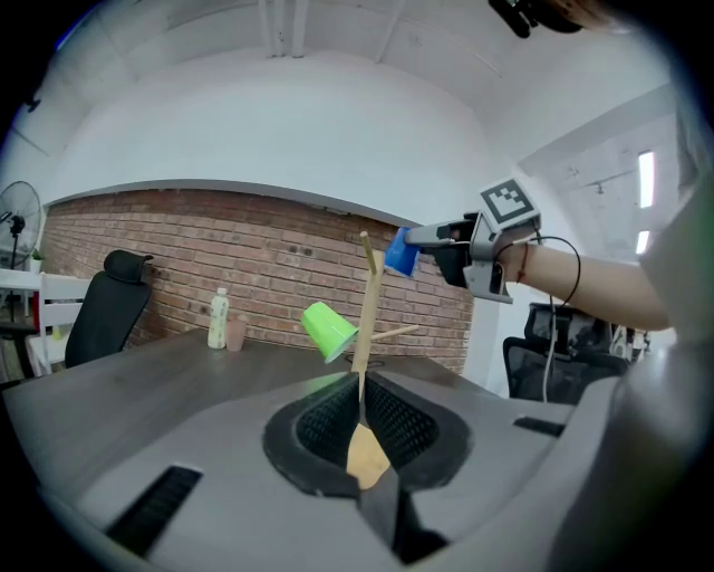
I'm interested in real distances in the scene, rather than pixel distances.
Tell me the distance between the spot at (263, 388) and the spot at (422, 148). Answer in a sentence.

The spot at (422, 148) lies at a distance from the spot at (263, 388) of about 1318 mm.

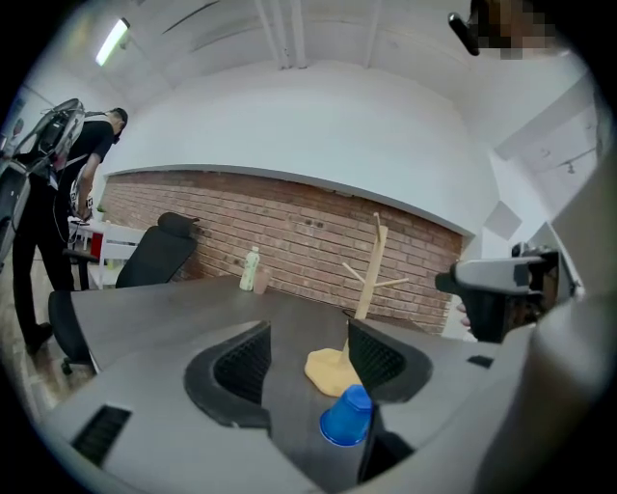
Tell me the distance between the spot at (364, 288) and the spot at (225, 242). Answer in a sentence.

The spot at (225, 242) lies at a distance from the spot at (364, 288) of about 934 mm.

